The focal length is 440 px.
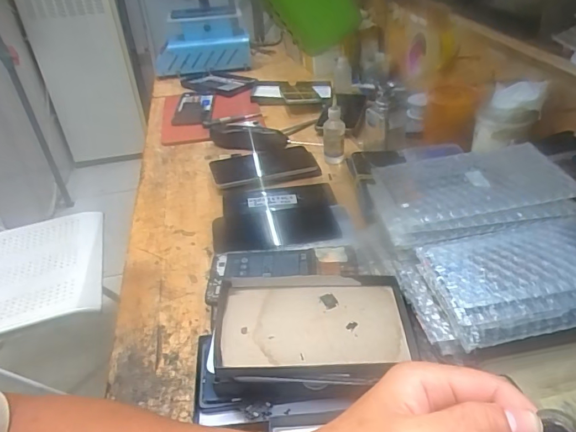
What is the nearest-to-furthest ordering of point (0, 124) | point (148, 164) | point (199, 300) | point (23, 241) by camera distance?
1. point (199, 300)
2. point (148, 164)
3. point (23, 241)
4. point (0, 124)

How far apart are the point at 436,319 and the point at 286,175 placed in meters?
0.374

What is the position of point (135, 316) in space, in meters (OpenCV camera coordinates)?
(-0.164, 0.107, 0.470)

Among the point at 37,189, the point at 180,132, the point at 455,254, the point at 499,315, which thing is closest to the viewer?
the point at 499,315

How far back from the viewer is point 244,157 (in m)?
0.708

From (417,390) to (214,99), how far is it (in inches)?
32.41

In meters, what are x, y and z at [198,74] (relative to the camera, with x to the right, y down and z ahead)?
(-0.210, -0.333, 1.036)

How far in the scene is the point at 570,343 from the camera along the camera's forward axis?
0.349 m

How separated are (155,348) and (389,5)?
2.766ft

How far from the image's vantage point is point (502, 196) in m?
0.398

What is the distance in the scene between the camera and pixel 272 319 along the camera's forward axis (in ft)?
1.320

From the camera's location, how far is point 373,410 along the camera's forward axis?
0.225 m

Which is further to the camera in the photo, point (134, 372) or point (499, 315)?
point (134, 372)

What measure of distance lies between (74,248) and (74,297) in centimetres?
15.7

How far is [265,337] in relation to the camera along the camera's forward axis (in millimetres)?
389

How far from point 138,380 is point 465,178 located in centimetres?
36.0

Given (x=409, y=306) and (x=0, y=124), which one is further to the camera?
(x=0, y=124)

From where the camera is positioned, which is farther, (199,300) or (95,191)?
(95,191)

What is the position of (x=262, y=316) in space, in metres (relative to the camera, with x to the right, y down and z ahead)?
(-0.023, 0.092, 0.404)

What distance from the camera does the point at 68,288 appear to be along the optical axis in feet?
2.954

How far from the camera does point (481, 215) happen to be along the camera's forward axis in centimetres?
38.9

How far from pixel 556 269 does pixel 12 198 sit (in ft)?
5.845

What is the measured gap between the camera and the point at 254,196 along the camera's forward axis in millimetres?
634
